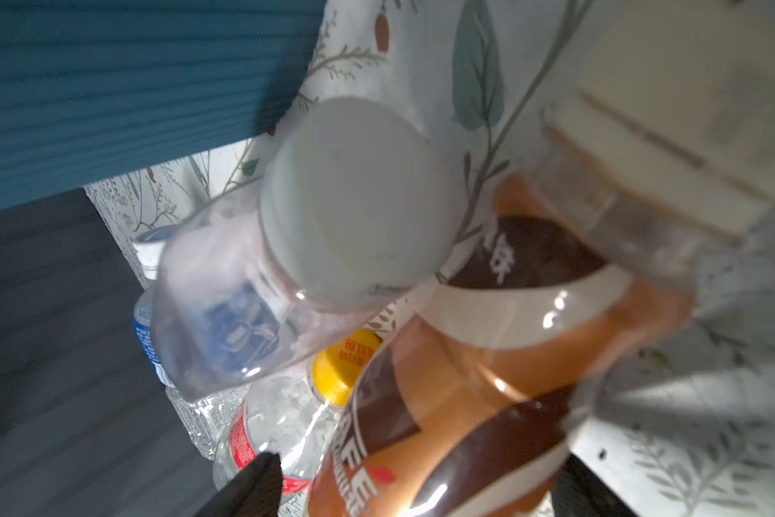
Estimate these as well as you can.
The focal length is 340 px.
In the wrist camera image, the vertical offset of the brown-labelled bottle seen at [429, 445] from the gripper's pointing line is 2.7 centimeters up.
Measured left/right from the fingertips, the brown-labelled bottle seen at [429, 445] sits 0.3 centimeters to the right.
